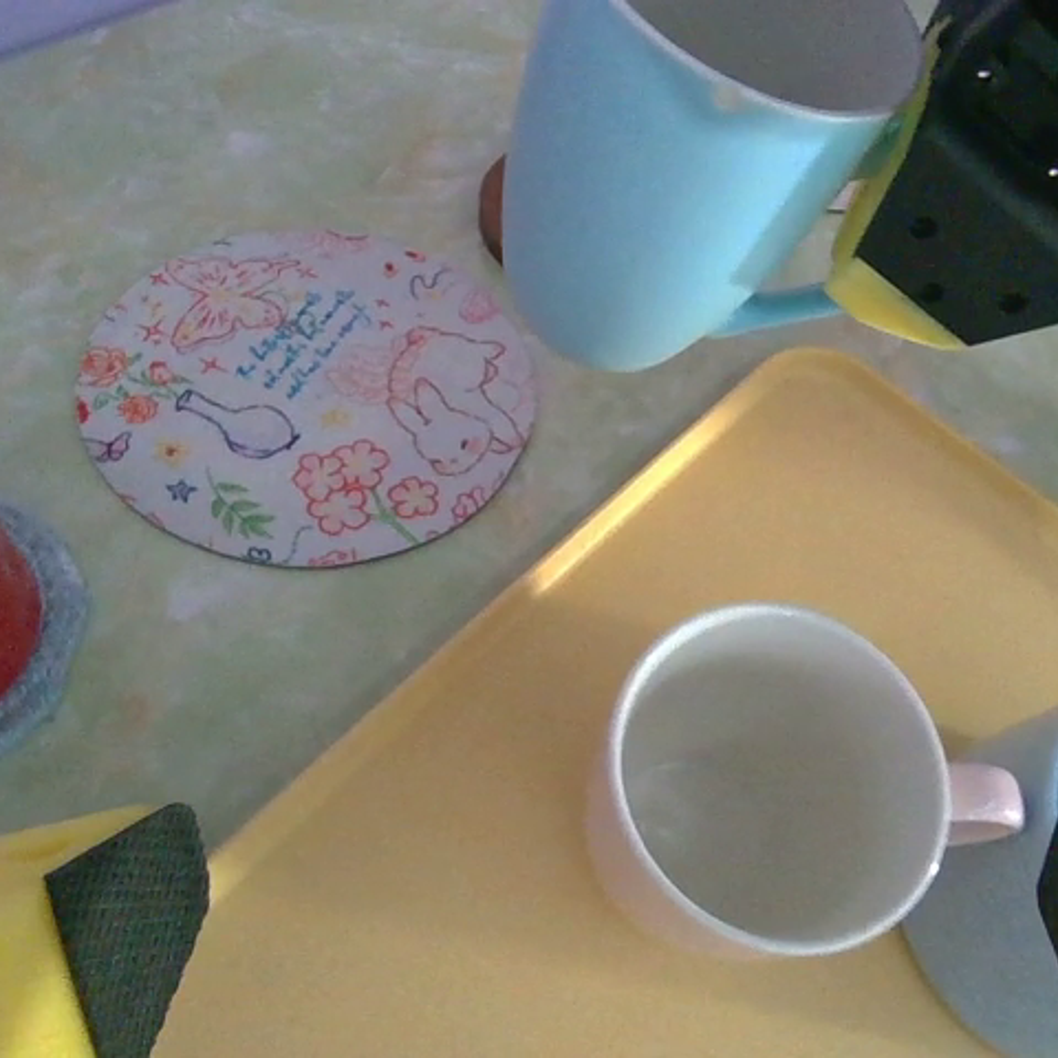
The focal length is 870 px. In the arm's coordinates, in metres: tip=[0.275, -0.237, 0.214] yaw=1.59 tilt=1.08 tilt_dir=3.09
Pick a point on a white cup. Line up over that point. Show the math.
White cup: at (776, 799)
Going straight down, the gripper lands at: (527, 968)
Error right in the picture ≈ 0.075 m
Error up in the picture ≈ 0.049 m
Picture right, in the arm's axes = (cos(yaw), sin(yaw)) = (cos(1.59), sin(1.59)) = (-0.019, 1.000)
Picture up, in the arm's axes = (-sin(yaw), cos(yaw)) = (-1.000, -0.019)
Move = error right × picture right + error up × picture up = 0.075 × (-0.019, 1.000) + 0.049 × (-1.000, -0.019) = (-0.050, 0.074) m
Target = tip + move = (0.275, -0.237) + (-0.050, 0.074) = (0.225, -0.163) m
Distance to move = √((-0.050)² + 0.074²) = 0.089 m
Already lined up (within 0.02 m)? 0.089 ≥ 0.02, so no
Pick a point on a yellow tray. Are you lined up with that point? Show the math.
Yellow tray: at (411, 909)
Going straight down, the gripper lands at: (527, 968)
Error right in the picture ≈ -0.037 m
Error up in the picture ≈ 0.015 m
Picture right, in the arm's axes = (cos(yaw), sin(yaw)) = (cos(1.59), sin(1.59)) = (-0.019, 1.000)
Picture up, in the arm's axes = (-sin(yaw), cos(yaw)) = (-1.000, -0.019)
Move = error right × picture right + error up × picture up = -0.037 × (-0.019, 1.000) + 0.015 × (-1.000, -0.019) = (-0.014, -0.037) m
Target = tip + move = (0.275, -0.237) + (-0.014, -0.037) = (0.261, -0.274) m
Distance to move = √((-0.014)² + (-0.037)²) = 0.040 m
Lined up (within 0.02 m)? 0.040 ≥ 0.02, so no
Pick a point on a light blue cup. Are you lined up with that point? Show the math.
Light blue cup: at (688, 133)
Going straight down, the gripper lands at: (527, 968)
Error right in the picture ≈ 0.012 m
Error up in the picture ≈ 0.128 m
Picture right, in the arm's axes = (cos(yaw), sin(yaw)) = (cos(1.59), sin(1.59)) = (-0.019, 1.000)
Picture up, in the arm's axes = (-sin(yaw), cos(yaw)) = (-1.000, -0.019)
Move = error right × picture right + error up × picture up = 0.012 × (-0.019, 1.000) + 0.128 × (-1.000, -0.019) = (-0.128, 0.010) m
Target = tip + move = (0.275, -0.237) + (-0.128, 0.010) = (0.147, -0.227) m
Distance to move = √((-0.128)² + 0.010²) = 0.128 m
Lined up (within 0.02 m)? 0.128 ≥ 0.02, so no
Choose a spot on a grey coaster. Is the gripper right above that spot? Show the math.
Grey coaster: at (31, 699)
Going straight down, the gripper lands at: (527, 968)
Error right in the picture ≈ -0.164 m
Error up in the picture ≈ 0.070 m
Picture right, in the arm's axes = (cos(yaw), sin(yaw)) = (cos(1.59), sin(1.59)) = (-0.019, 1.000)
Picture up, in the arm's axes = (-sin(yaw), cos(yaw)) = (-1.000, -0.019)
Move = error right × picture right + error up × picture up = -0.164 × (-0.019, 1.000) + 0.070 × (-1.000, -0.019) = (-0.067, -0.165) m
Target = tip + move = (0.275, -0.237) + (-0.067, -0.165) = (0.208, -0.402) m
Distance to move = √((-0.067)² + (-0.165)²) = 0.178 m
Lined up (within 0.02 m)? 0.178 ≥ 0.02, so no
